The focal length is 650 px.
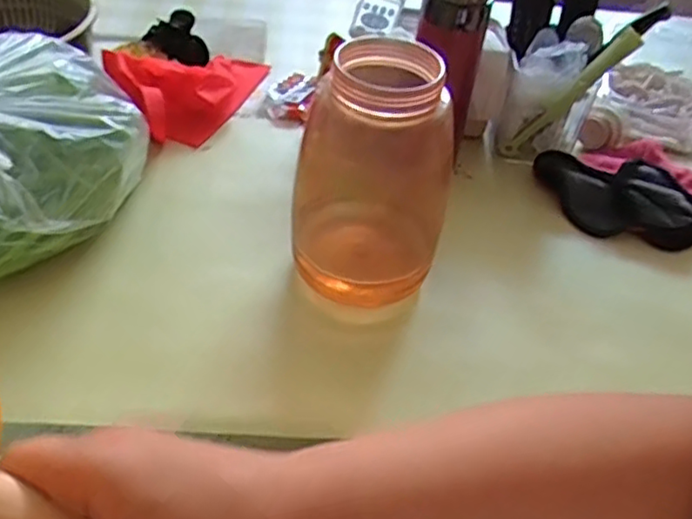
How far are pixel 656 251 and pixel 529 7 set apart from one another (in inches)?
11.61

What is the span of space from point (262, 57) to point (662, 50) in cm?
56.6

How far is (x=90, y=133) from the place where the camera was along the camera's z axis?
1.725 feet

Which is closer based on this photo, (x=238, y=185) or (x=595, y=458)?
(x=595, y=458)

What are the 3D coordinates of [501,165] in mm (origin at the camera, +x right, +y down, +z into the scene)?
(172, -103, 720)

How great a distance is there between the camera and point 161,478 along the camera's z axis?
0.798ft

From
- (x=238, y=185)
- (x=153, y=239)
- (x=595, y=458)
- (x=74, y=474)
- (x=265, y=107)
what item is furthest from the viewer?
(x=265, y=107)

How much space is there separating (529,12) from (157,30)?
0.433 metres

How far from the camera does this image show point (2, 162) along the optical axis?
474 mm

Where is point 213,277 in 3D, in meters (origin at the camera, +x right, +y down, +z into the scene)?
(-0.114, 0.015, 0.563)

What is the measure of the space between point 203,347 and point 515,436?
290mm

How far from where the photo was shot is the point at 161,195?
64.2 cm

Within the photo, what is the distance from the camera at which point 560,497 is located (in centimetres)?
28.2

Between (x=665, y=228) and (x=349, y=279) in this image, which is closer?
(x=349, y=279)

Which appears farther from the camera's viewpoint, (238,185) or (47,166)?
(238,185)

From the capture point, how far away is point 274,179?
0.650 m

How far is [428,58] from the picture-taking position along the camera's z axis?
1.552ft

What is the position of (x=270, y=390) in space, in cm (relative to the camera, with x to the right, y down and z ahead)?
(-5.6, 9.8, 48.6)

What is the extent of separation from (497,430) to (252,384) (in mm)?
240

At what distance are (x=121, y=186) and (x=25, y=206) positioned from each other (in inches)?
3.52

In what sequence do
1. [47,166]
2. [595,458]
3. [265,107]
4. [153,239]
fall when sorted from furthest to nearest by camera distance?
[265,107] → [153,239] → [47,166] → [595,458]

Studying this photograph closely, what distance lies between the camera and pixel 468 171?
0.707m

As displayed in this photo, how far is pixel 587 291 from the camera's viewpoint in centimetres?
59.1
